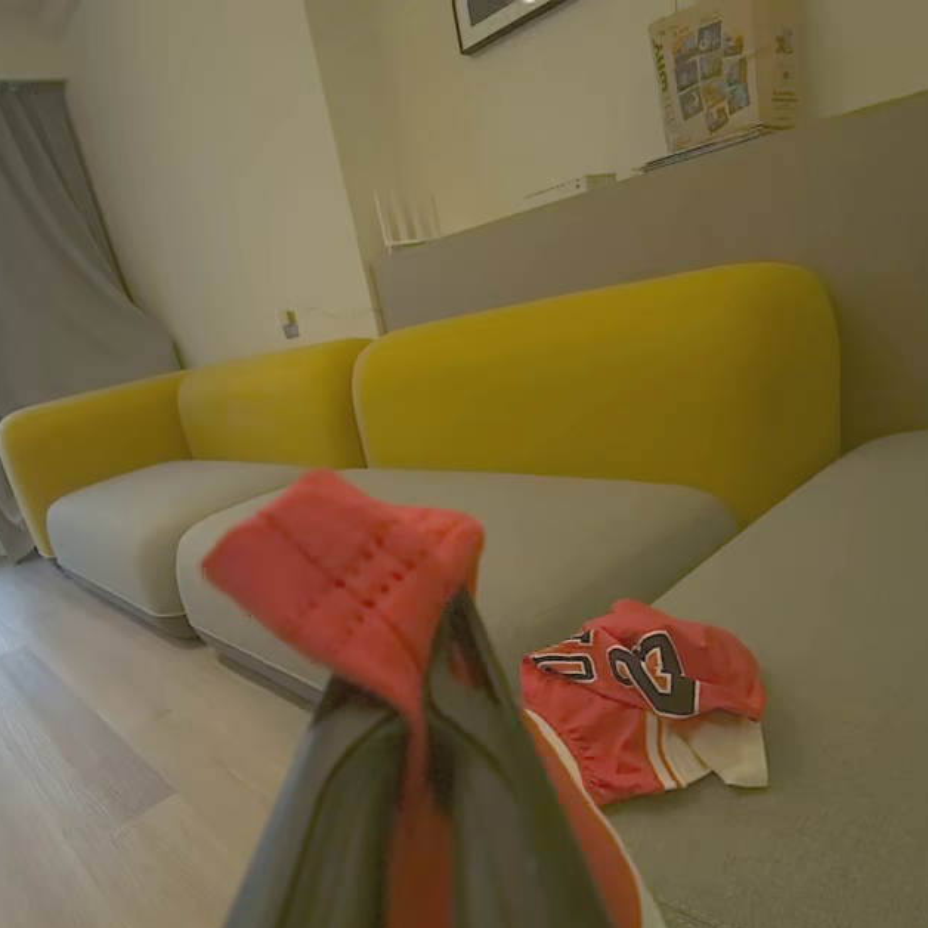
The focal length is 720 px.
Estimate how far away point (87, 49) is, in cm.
314.1
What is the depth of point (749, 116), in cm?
146.2
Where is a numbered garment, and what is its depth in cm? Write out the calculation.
Pixel: (640, 689)
Edge pixels: (633, 602), (654, 793)
Apparent span = √((654 - 633)² + (793 - 602)²) = 192 px
Actual span ≈ 13.5 cm
Distance from the camera = focal length × actual span / apparent span = 720 × 13.5 / 192 = 50.6 cm
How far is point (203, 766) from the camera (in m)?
1.354
